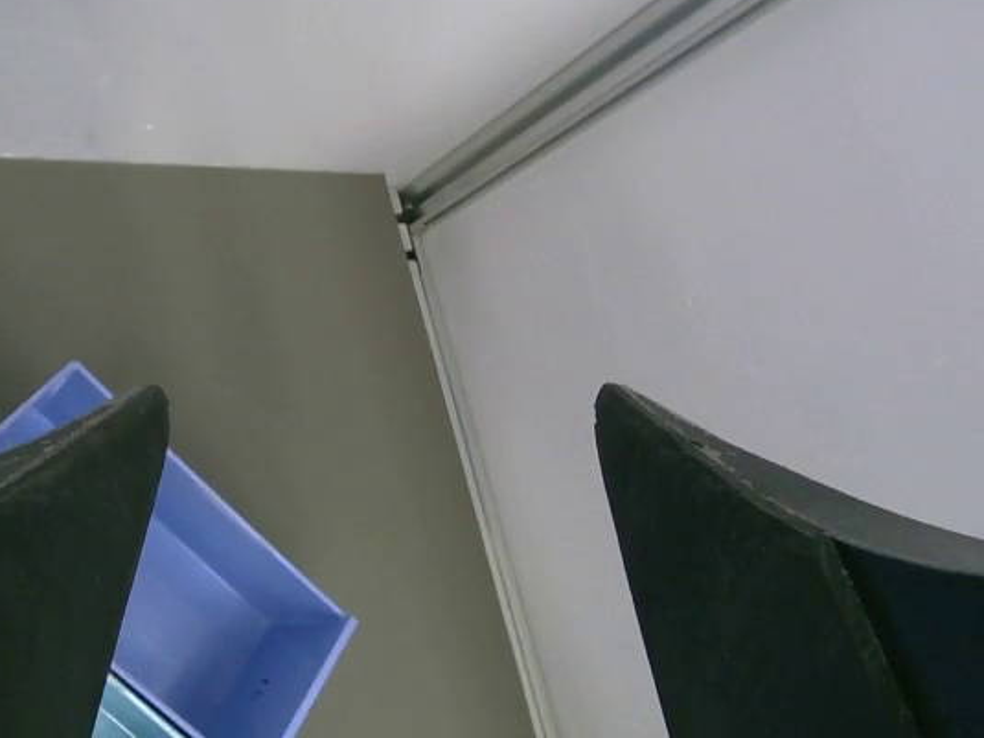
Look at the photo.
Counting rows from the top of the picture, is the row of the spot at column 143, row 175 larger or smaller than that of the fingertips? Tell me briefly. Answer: The row number is smaller for the spot at column 143, row 175.
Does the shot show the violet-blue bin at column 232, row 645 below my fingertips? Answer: Yes.
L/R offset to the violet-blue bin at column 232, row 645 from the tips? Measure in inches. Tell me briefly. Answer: 3.1 in to the left or so.
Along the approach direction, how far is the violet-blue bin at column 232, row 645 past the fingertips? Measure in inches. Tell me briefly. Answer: The violet-blue bin at column 232, row 645 is 0.7 in ahead.
